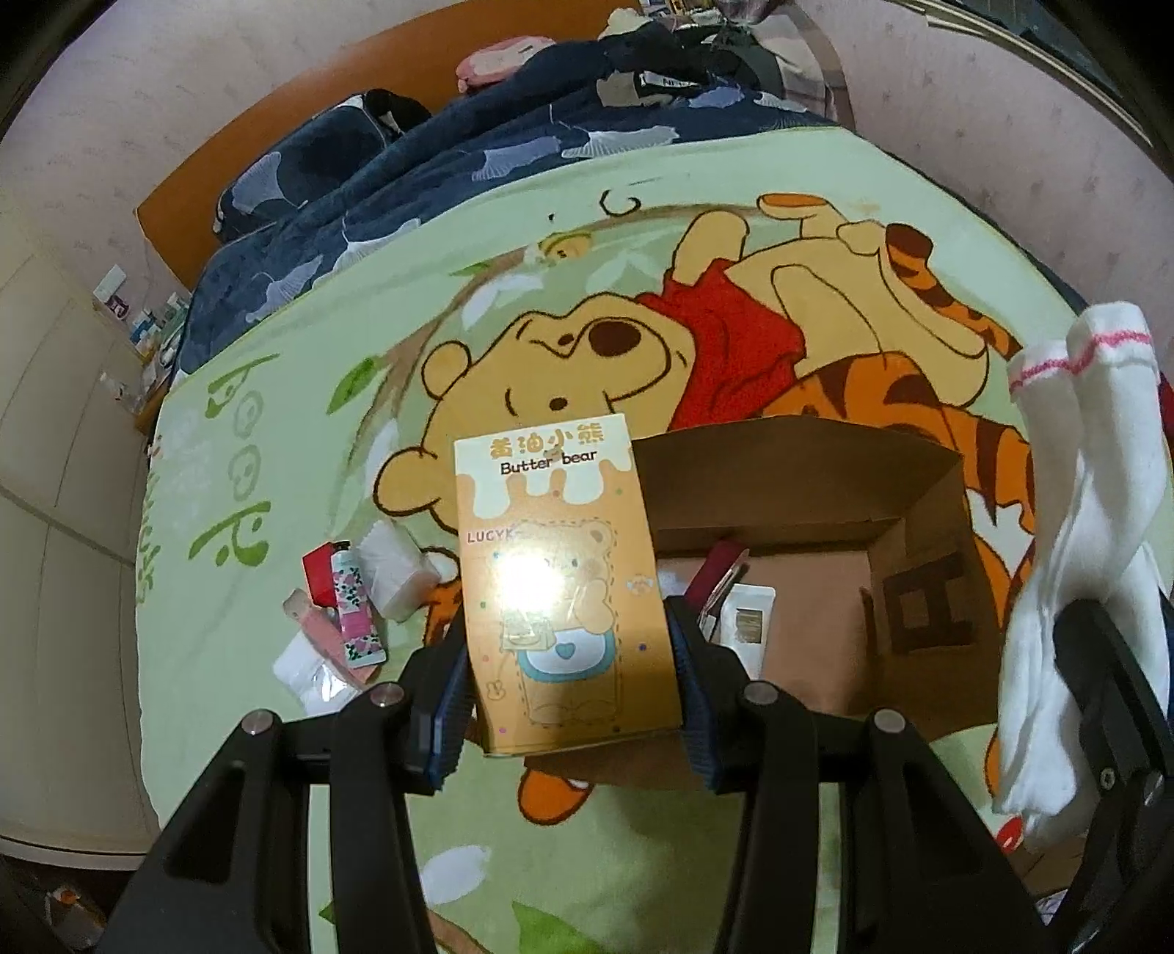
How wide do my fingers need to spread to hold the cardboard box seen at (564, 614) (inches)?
Looks like 1.7 inches.

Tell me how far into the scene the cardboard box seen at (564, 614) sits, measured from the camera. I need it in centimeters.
It's about 9.6 centimeters away.

